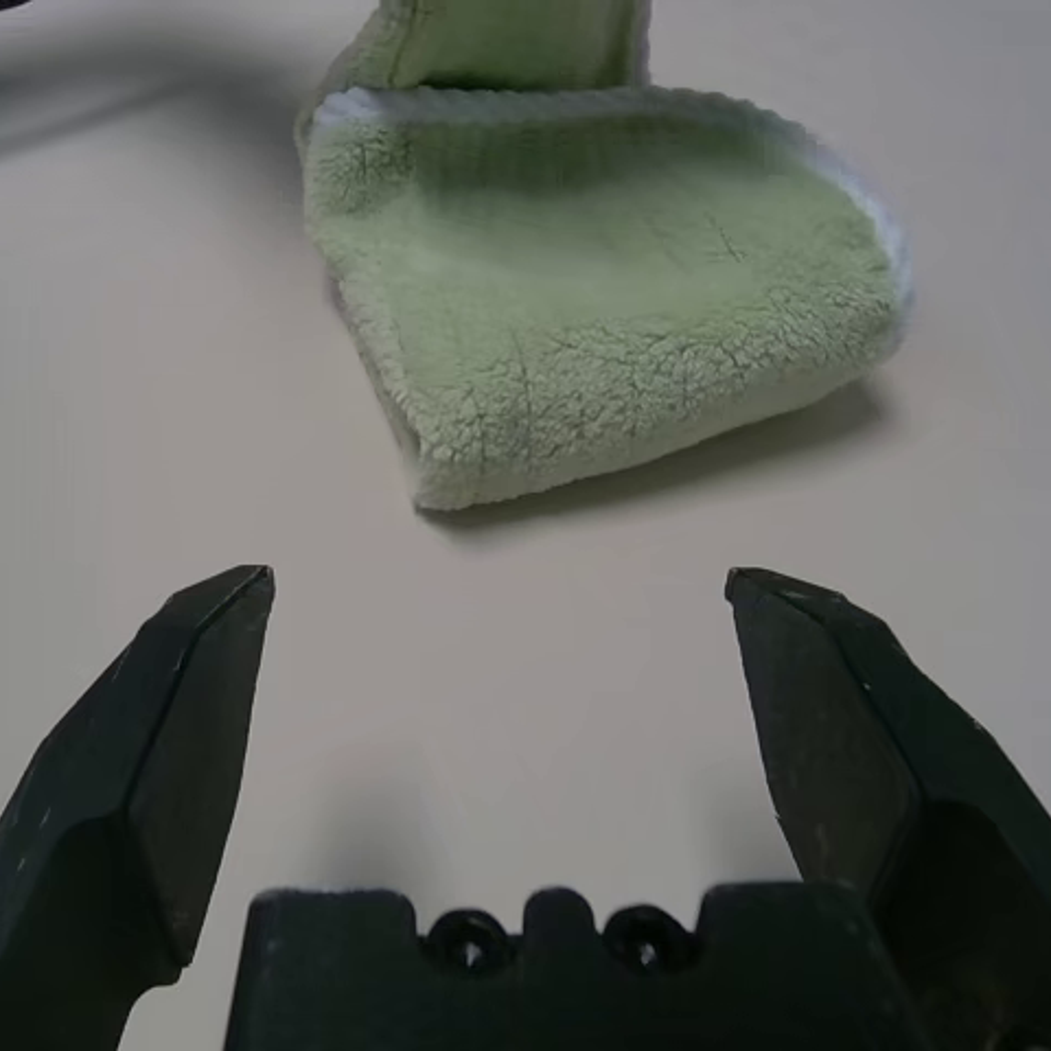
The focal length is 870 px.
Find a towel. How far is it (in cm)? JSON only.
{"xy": [596, 268], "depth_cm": 22.4}
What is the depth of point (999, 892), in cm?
7.2
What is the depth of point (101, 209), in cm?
27.2
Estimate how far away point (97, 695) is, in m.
0.090
